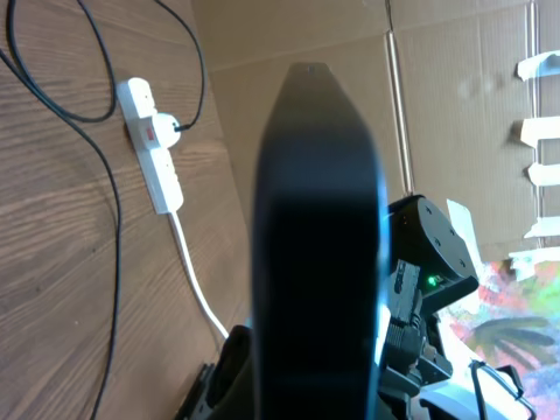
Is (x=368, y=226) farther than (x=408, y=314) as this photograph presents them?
No

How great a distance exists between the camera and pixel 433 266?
8.58 inches

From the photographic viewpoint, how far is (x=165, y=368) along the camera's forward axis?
570mm

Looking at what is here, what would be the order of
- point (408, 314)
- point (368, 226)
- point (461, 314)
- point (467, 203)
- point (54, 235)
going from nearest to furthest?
point (368, 226) < point (408, 314) < point (54, 235) < point (467, 203) < point (461, 314)

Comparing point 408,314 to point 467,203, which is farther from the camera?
point 467,203

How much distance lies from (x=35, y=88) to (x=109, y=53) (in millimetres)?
174

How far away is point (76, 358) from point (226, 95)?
0.701m

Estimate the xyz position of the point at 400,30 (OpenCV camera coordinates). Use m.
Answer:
(0.273, -0.405, 0.836)

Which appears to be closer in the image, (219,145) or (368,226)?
(368,226)

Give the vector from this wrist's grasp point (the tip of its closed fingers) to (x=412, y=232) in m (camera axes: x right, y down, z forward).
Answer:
(0.072, -0.020, 0.124)

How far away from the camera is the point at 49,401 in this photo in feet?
1.247

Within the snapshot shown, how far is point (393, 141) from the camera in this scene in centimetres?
90.7

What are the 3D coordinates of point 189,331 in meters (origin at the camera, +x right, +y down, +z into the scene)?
(-0.151, 0.206, 0.653)

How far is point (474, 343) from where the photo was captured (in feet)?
3.392

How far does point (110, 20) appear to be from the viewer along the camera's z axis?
1.898 ft

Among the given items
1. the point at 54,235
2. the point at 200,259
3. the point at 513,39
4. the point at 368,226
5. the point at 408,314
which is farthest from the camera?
the point at 513,39

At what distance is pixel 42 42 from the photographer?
0.445 meters

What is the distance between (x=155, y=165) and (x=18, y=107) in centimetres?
21.0

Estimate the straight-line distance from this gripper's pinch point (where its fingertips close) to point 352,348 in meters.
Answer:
0.045

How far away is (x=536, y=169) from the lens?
86.7 centimetres

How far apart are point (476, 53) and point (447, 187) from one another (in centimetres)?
31.4

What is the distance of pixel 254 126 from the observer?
0.962 meters

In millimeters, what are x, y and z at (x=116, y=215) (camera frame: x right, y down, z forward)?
(-216, 7, 520)

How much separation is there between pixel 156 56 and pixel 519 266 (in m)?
0.981

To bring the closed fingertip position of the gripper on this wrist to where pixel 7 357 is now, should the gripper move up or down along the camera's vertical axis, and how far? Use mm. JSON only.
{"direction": "down", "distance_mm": 95}

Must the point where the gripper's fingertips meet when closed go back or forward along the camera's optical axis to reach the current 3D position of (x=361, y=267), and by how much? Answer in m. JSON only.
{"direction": "back", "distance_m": 0.047}

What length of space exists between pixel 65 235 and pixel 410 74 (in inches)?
30.14
